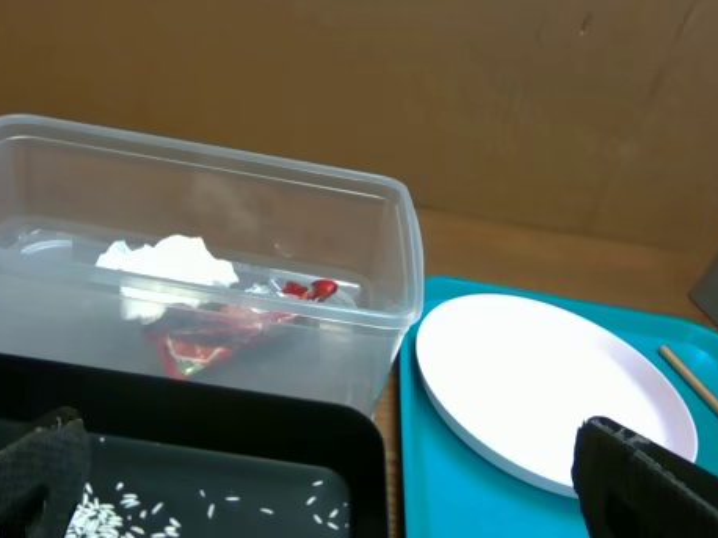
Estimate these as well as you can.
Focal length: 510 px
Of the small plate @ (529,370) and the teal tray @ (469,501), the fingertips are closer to the teal tray.
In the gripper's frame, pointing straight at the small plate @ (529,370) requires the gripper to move down.
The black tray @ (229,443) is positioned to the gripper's left.
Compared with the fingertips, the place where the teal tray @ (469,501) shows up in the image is lower.
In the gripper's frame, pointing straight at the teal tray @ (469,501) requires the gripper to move down.
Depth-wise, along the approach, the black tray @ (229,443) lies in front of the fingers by 132 millimeters.
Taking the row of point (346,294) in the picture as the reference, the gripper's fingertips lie below it.
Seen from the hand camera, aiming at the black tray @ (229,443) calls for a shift down.
